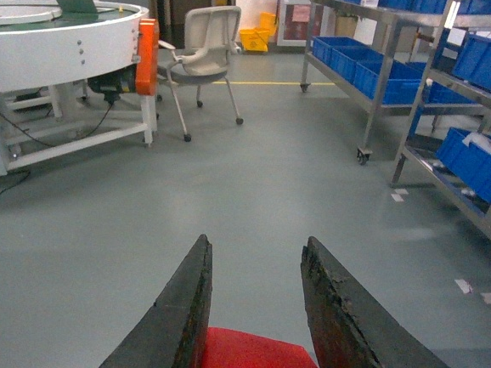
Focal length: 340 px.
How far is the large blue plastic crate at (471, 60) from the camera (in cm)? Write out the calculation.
Physical size: about 20.6 cm
Opposite edges: (471, 35), (471, 82)
Size in pixels = 82 - 35 = 47 px
Distance from the camera = focal length * physical size / size in pixels = 340 * 20.6 / 47 = 149.0 cm
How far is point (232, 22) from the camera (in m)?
2.238
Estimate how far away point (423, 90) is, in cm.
167.8
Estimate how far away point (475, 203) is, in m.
1.504
